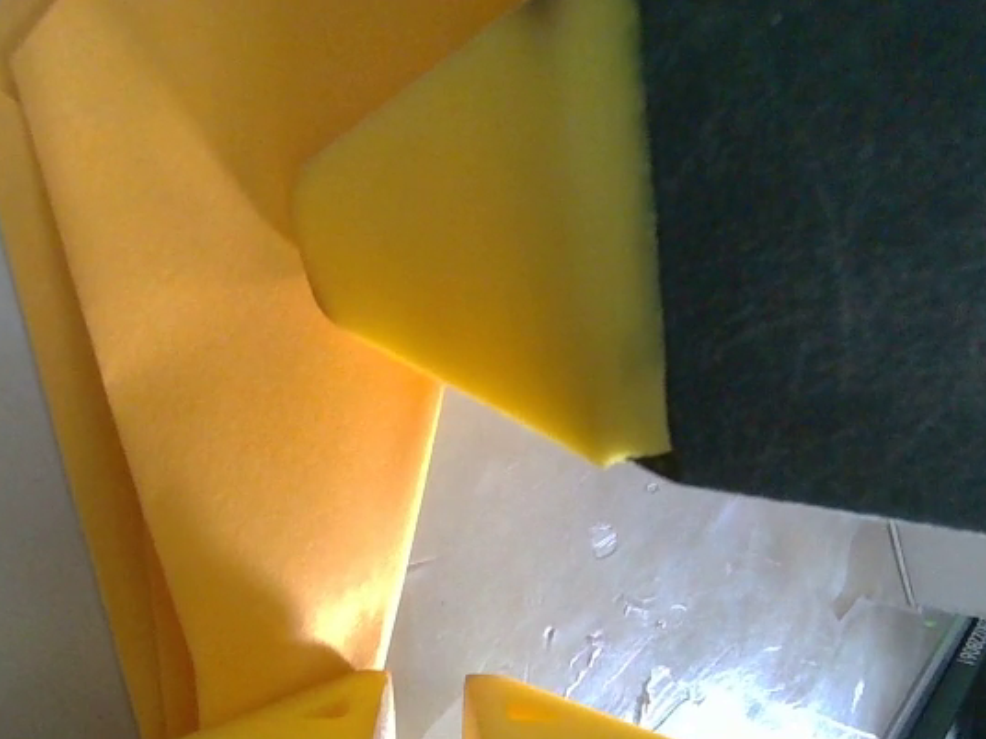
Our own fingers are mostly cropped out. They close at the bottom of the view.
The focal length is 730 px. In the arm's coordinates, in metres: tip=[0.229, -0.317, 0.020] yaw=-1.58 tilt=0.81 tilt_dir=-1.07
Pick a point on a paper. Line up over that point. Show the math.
Paper: at (212, 403)
Spot straight below the gripper: (389, 690)
Gap right in the image ≈ -0.026 m
Gap up in the image ≈ 0.040 m
Image right, in the arm's axes = (cos(yaw), sin(yaw)) = (cos(-1.58), sin(-1.58)) = (-0.009, -1.000)
Image up, in the arm's axes = (-sin(yaw), cos(yaw)) = (1.000, -0.009)
Move = gap right * image right + gap up * image up = -0.026 * (-0.009, -1.000) + 0.040 * (1.000, -0.009) = (0.040, 0.026) m
Goal = tip + move = (0.229, -0.317) + (0.040, 0.026) = (0.269, -0.291) m
Distance to move = sqrt(0.040^2 + 0.026^2) = 0.048 m
Already lined up (within 0.02 m)? 0.048 >= 0.02, so no
